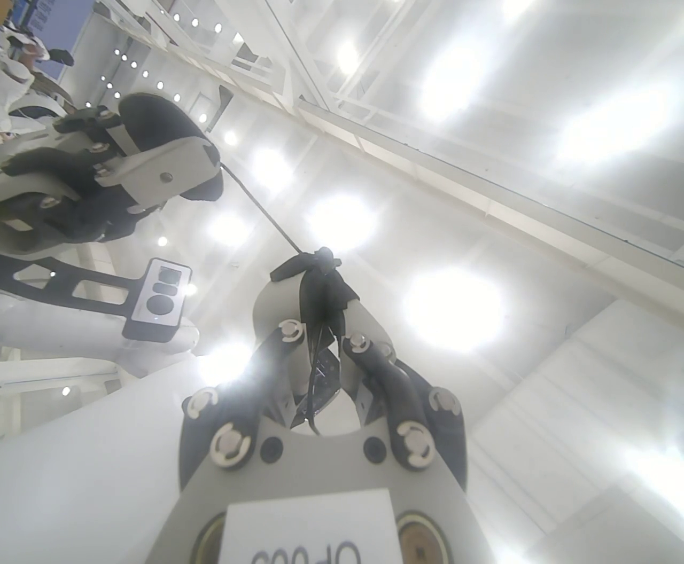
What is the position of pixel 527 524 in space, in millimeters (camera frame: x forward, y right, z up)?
(1616, 1344, -1659)

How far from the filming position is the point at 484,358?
2251mm

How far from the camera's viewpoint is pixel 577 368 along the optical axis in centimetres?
170.0

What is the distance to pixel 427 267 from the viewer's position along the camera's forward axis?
106.80 inches

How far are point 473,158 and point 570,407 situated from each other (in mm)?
2223

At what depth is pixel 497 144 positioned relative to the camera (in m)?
2.42

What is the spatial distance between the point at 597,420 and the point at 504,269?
1.31 m

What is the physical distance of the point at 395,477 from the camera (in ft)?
0.20

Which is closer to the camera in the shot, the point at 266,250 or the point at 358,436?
the point at 358,436

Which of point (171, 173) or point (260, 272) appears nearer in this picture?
point (171, 173)

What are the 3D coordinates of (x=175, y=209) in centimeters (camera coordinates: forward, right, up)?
(502.9, -324.5, 148.5)

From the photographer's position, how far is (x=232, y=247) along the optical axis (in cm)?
430.8

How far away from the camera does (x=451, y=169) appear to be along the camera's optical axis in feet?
7.08

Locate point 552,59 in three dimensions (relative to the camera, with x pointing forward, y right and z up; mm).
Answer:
(2272, 2128, 2106)

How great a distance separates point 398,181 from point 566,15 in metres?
2.11

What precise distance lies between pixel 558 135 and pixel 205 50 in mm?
6158

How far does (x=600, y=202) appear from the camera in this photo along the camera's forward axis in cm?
168.5

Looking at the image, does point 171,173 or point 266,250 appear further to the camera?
point 266,250

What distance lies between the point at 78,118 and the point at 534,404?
2.55 metres

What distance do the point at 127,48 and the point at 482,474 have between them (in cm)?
971.1

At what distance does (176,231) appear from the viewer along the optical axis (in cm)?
492.4

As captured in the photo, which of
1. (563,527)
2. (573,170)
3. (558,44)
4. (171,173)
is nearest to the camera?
(171,173)

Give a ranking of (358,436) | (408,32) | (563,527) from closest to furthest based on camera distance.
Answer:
(358,436) → (563,527) → (408,32)
